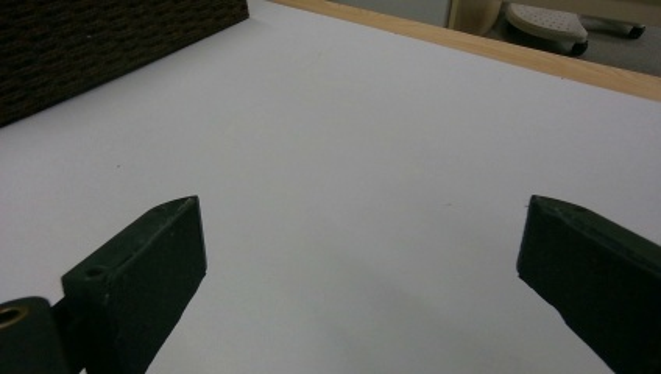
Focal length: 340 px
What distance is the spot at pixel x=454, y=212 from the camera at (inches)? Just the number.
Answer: 9.2
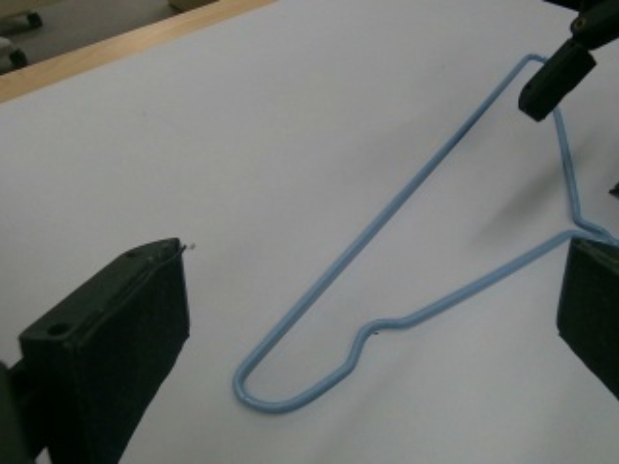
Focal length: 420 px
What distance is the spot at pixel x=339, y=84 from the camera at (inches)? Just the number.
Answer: 14.3
